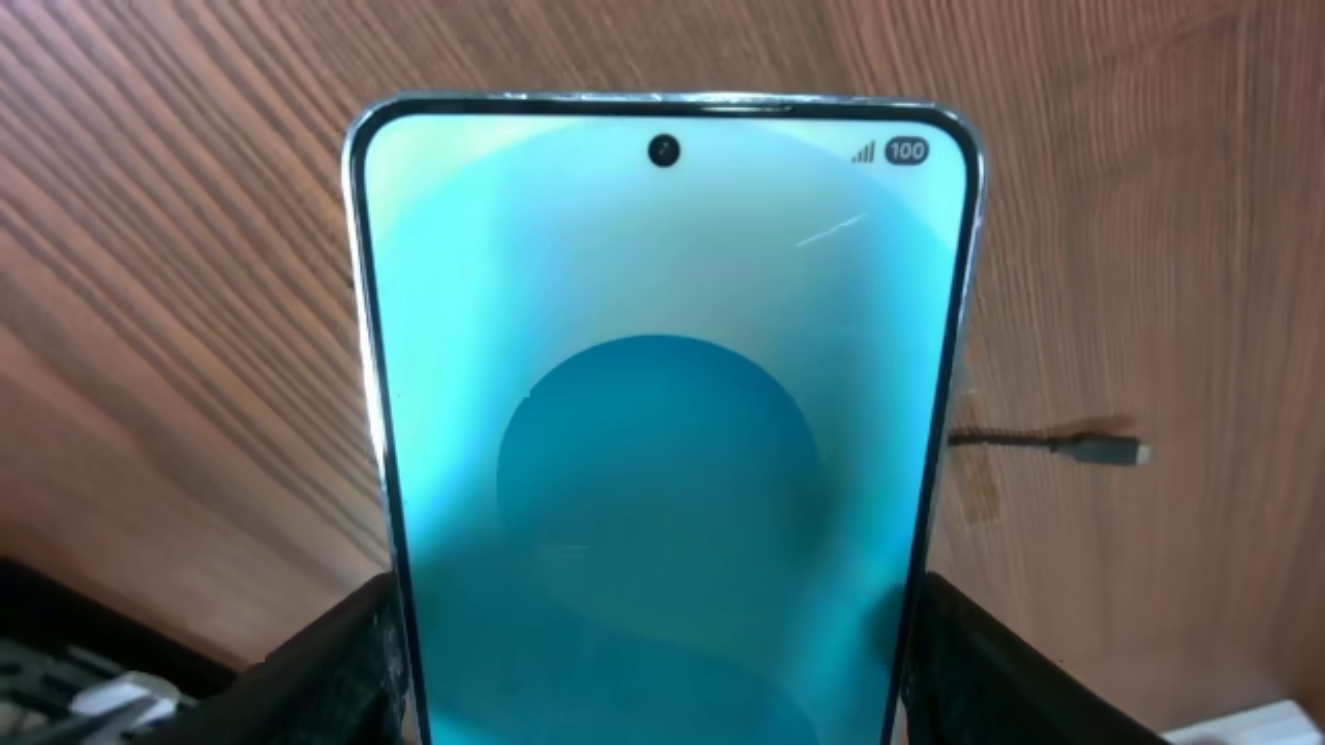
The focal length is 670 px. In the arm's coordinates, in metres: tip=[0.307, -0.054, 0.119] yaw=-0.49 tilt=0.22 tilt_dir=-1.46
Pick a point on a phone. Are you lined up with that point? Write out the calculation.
Phone: at (665, 267)
Spot straight below the gripper: (657, 611)
Offset right in the picture ≈ 0.003 m
Offset up in the picture ≈ 0.048 m
Picture right, in the arm's axes = (cos(yaw), sin(yaw)) = (cos(-0.49), sin(-0.49)) = (0.882, -0.471)
Picture up, in the arm's axes = (-sin(yaw), cos(yaw)) = (0.471, 0.882)
Move = offset right * picture right + offset up * picture up = 0.003 * (0.882, -0.471) + 0.048 * (0.471, 0.882) = (0.025, 0.041) m
Goal = tip + move = (0.307, -0.054) + (0.025, 0.041) = (0.332, -0.013) m
Length of the move = sqrt(0.025^2 + 0.041^2) = 0.048 m
Lined up (within 0.02 m)? 0.048 >= 0.02, so no
